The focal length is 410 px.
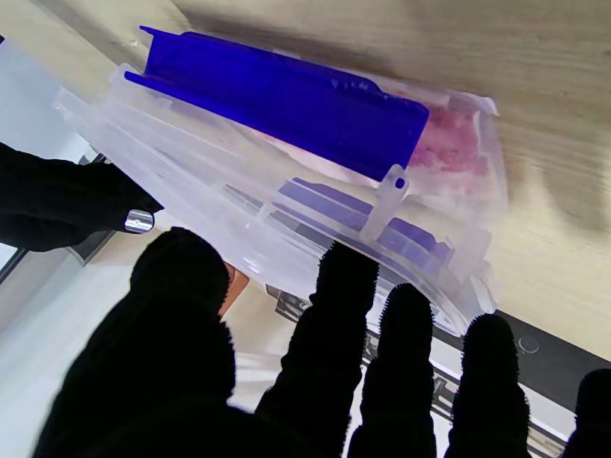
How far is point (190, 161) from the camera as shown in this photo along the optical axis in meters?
0.179

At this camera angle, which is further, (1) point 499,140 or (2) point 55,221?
(2) point 55,221

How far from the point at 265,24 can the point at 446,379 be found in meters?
0.461

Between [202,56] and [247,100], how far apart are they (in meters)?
0.037

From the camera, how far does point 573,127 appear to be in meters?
0.122

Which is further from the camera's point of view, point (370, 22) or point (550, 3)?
point (370, 22)

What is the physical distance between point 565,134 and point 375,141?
0.207ft

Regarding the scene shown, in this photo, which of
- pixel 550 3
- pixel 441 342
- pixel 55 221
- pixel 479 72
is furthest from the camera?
pixel 441 342

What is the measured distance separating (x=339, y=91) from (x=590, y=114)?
79 millimetres

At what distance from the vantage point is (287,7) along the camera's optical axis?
15.7 centimetres

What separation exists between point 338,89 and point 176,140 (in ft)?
0.255

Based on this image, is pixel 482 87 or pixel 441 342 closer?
pixel 482 87

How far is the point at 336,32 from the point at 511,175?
9.4cm

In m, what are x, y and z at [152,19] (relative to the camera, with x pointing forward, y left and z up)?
(0.248, 0.087, 0.121)

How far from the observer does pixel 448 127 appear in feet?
0.477

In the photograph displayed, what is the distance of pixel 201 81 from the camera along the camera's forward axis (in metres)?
0.183

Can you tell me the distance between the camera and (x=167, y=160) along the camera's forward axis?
18.8 centimetres

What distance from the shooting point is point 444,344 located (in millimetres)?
522

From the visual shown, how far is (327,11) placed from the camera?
0.474 feet

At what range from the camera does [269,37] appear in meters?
0.189

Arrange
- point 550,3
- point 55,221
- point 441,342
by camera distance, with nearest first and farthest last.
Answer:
point 550,3 < point 55,221 < point 441,342

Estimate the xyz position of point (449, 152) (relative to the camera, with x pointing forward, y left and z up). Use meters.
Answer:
(0.150, -0.055, 0.029)

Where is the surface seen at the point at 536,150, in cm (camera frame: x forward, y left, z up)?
(14.4, -8.6, 2.9)
